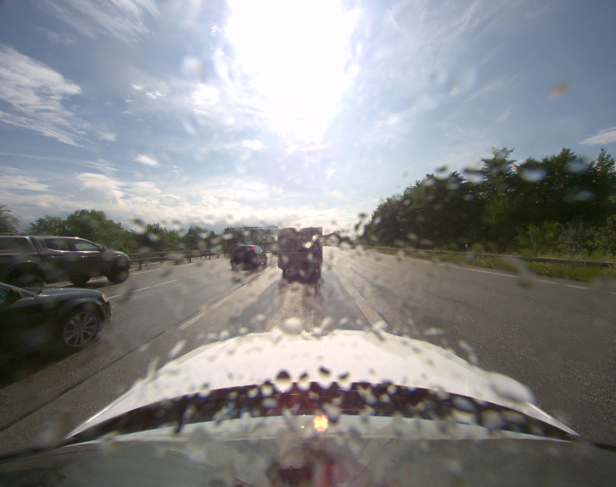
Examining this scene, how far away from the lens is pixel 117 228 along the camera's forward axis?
56705 millimetres

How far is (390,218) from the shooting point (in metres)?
41.8

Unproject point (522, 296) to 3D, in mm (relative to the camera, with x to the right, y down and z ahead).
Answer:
(5627, 1449, 6180)

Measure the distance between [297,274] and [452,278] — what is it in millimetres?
6744

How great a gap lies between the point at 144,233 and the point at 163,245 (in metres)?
4.28

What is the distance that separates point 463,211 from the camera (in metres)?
23.3

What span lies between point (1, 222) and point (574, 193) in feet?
223

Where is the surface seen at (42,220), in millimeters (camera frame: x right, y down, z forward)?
(-48692, -3921, 41650)

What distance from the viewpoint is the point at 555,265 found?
32.2 ft

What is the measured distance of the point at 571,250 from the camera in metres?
12.4

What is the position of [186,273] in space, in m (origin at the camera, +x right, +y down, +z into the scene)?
(-6.75, 1.67, 12.37)

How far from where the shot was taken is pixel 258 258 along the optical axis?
585 inches

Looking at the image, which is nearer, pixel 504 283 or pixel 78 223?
pixel 504 283

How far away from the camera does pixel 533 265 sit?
10702 millimetres

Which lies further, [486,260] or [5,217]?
[5,217]

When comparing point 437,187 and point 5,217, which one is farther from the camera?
point 5,217

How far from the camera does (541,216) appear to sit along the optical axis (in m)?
19.2

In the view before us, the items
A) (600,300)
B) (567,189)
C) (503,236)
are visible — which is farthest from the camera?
(567,189)

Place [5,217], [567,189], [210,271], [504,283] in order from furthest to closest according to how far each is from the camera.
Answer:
[5,217]
[567,189]
[210,271]
[504,283]

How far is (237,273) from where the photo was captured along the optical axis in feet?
39.9

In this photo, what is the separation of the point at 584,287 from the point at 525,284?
5.09ft

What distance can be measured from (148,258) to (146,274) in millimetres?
7732

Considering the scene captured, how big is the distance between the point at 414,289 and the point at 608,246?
11.8 m
